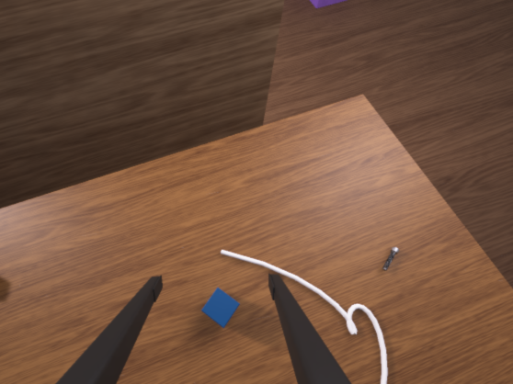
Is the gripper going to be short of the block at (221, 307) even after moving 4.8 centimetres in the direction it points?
yes
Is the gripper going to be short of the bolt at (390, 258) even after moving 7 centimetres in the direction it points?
yes
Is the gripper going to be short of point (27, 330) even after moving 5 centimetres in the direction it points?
yes
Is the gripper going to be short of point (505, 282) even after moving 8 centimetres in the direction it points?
yes
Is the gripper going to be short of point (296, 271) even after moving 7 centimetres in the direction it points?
yes
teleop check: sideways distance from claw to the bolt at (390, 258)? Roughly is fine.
From here, 19 centimetres to the right.
